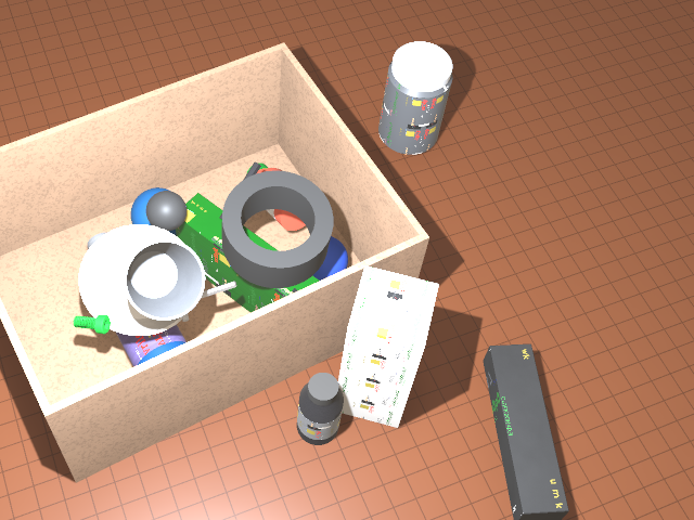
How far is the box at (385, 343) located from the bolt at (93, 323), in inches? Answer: 11.4
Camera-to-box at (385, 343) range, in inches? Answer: 34.0
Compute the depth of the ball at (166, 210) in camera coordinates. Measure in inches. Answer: 38.3
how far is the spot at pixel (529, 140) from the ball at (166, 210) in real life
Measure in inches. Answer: 20.3
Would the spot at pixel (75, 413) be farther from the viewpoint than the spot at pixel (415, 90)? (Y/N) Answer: N
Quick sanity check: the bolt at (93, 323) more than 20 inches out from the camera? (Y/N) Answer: Y
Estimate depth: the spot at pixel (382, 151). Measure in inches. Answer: 47.8
